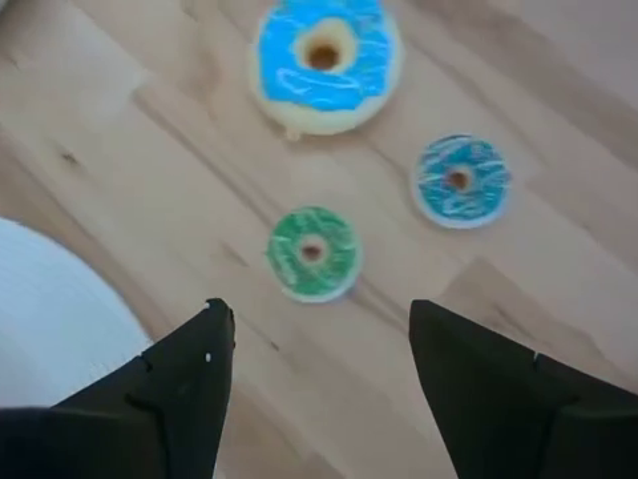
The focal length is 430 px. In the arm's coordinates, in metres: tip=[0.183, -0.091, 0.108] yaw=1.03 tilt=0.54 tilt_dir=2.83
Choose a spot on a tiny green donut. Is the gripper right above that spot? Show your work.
Tiny green donut: at (313, 250)
Going straight down, the gripper lands at: (332, 317)
Gap right in the picture ≈ -0.008 m
Gap up in the picture ≈ 0.033 m
Picture right, in the arm's axes = (cos(yaw), sin(yaw)) = (cos(1.03), sin(1.03)) = (0.515, 0.857)
Picture up, in the arm's axes = (-sin(yaw), cos(yaw)) = (-0.857, 0.515)
Move = gap right * picture right + gap up * picture up = -0.008 * (0.515, 0.857) + 0.033 * (-0.857, 0.515) = (-0.032, 0.010) m
Goal = tip + move = (0.183, -0.091) + (-0.032, 0.010) = (0.151, -0.081) m
Distance to move = sqrt((-0.032)^2 + 0.010^2) = 0.034 m
Lined up (within 0.02 m)? 0.034 >= 0.02, so no
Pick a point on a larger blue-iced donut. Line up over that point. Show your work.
Larger blue-iced donut: at (323, 60)
Going straight down, the gripper lands at: (332, 317)
Gap right in the picture ≈ -0.001 m
Gap up in the picture ≈ 0.138 m
Picture right, in the arm's axes = (cos(yaw), sin(yaw)) = (cos(1.03), sin(1.03)) = (0.515, 0.857)
Picture up, in the arm's axes = (-sin(yaw), cos(yaw)) = (-0.857, 0.515)
Move = gap right * picture right + gap up * picture up = -0.001 * (0.515, 0.857) + 0.138 * (-0.857, 0.515) = (-0.119, 0.070) m
Goal = tip + move = (0.183, -0.091) + (-0.119, 0.070) = (0.064, -0.021) m
Distance to move = sqrt((-0.119)^2 + 0.070^2) = 0.138 m
Lined up before the move (within 0.02 m)? 0.138 >= 0.02, so no
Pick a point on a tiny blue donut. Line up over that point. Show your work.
Tiny blue donut: at (460, 180)
Going straight down, the gripper lands at: (332, 317)
Gap right in the picture ≈ 0.067 m
Gap up in the picture ≈ 0.068 m
Picture right, in the arm's axes = (cos(yaw), sin(yaw)) = (cos(1.03), sin(1.03)) = (0.515, 0.857)
Picture up, in the arm's axes = (-sin(yaw), cos(yaw)) = (-0.857, 0.515)
Move = gap right * picture right + gap up * picture up = 0.067 * (0.515, 0.857) + 0.068 * (-0.857, 0.515) = (-0.024, 0.092) m
Goal = tip + move = (0.183, -0.091) + (-0.024, 0.092) = (0.159, 0.001) m
Distance to move = sqrt((-0.024)^2 + 0.092^2) = 0.095 m
Lined up before the move (within 0.02 m)? 0.095 >= 0.02, so no
